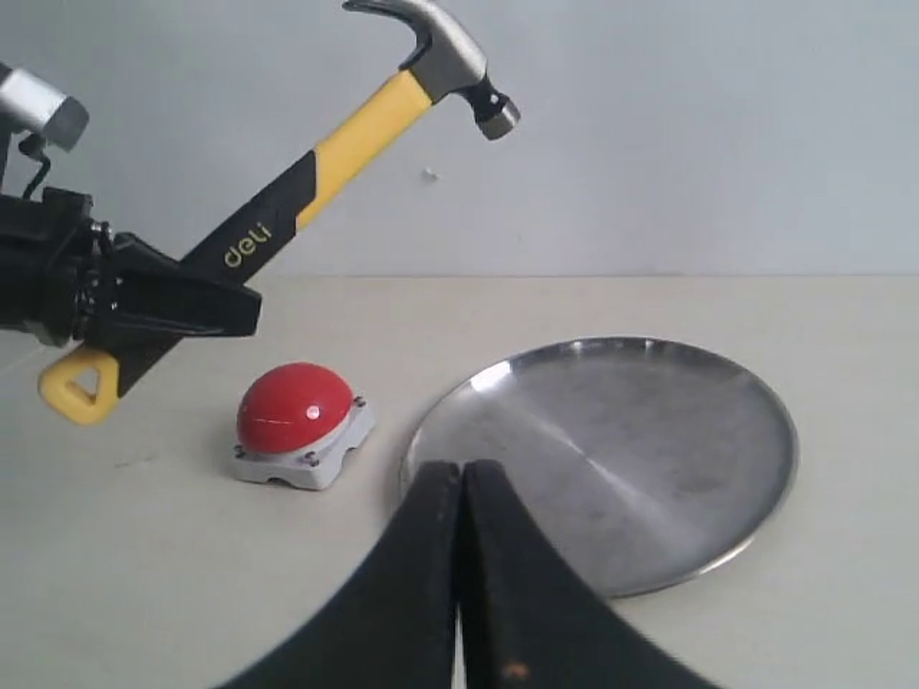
Q: Moving the handle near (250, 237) away from the photo's centre by pushing: which side is the pusher on, right or left?
A: right
Q: Ignoring the half of the frame that the red dome is in, which half remains to look at, left or right?
A: right
Q: Measuring in pixels up from the bottom edge of the photo, is the handle at a lesser height than the red dome?
A: no
Q: If a depth cutoff kept only the closer of the red dome and the handle, would the red dome be cut out?
A: yes
Q: Suppose a cable pulls the handle and the red dome toward the lens at the same speed. Does the red dome arrive first?
A: no
